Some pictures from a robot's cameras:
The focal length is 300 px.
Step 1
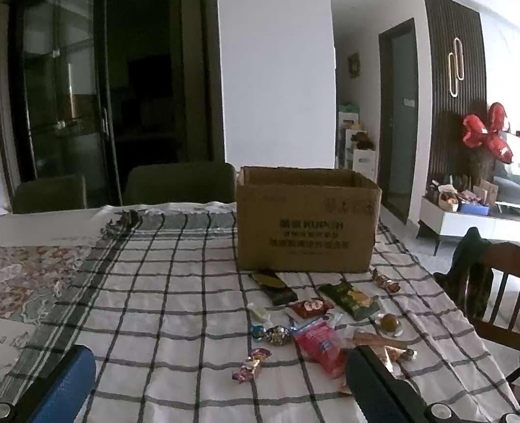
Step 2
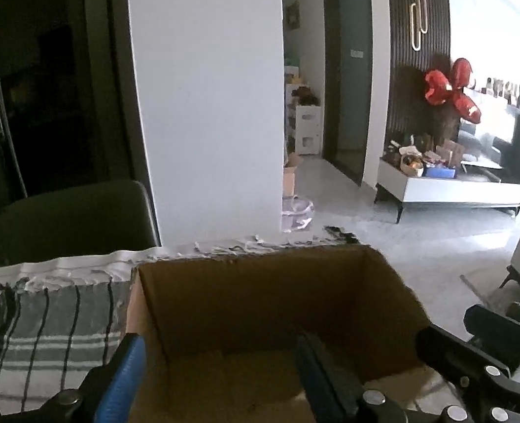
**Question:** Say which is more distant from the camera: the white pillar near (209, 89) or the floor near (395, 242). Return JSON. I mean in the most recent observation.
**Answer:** {"result": "floor"}

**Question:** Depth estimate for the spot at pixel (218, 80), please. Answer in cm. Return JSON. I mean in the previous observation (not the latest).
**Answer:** {"result_cm": 146.8}

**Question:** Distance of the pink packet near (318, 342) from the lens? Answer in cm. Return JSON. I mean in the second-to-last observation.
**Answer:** {"result_cm": 31.0}

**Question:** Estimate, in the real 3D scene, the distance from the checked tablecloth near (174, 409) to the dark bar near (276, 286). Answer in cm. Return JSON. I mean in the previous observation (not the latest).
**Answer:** {"result_cm": 24.3}

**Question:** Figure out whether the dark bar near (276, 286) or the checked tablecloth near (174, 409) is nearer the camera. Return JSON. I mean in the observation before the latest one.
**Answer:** {"result": "checked tablecloth"}

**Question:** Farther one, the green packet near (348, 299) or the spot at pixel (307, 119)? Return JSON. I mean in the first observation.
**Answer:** {"result": "spot at pixel (307, 119)"}

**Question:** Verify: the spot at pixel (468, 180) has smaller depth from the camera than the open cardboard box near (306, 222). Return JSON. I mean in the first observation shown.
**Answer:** {"result": false}

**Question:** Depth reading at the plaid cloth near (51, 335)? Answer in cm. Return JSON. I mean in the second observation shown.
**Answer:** {"result_cm": 33.7}

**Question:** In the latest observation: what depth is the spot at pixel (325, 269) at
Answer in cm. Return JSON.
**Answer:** {"result_cm": 29.1}

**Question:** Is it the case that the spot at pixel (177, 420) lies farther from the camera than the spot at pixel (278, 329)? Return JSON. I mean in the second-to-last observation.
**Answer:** {"result": false}

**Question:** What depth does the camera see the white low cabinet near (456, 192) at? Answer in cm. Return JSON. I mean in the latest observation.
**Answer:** {"result_cm": 213.2}

